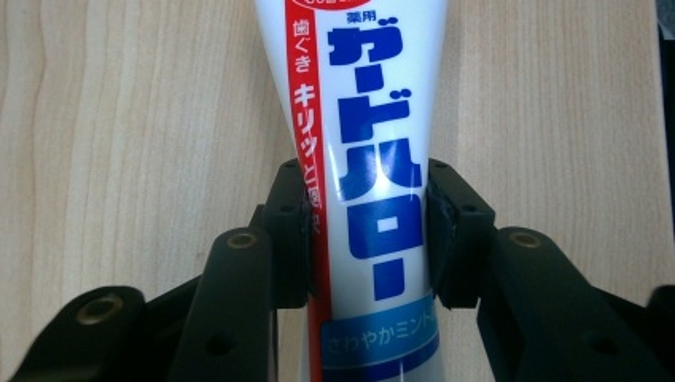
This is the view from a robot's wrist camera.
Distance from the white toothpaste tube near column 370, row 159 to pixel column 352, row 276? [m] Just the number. 0.028
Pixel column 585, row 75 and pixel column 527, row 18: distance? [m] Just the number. 0.031
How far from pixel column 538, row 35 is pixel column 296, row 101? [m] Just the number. 0.106
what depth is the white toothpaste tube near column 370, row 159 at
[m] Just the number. 0.084
